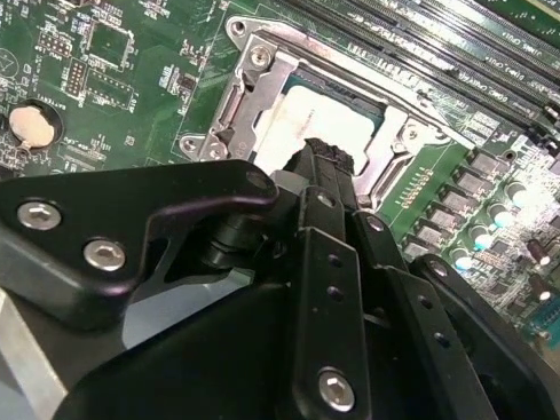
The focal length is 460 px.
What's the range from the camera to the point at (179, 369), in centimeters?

6.4

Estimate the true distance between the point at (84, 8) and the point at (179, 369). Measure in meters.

0.165

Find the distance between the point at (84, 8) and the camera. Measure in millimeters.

177

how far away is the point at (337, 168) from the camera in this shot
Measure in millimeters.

146

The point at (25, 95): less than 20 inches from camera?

yep

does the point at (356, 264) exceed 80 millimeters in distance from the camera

yep

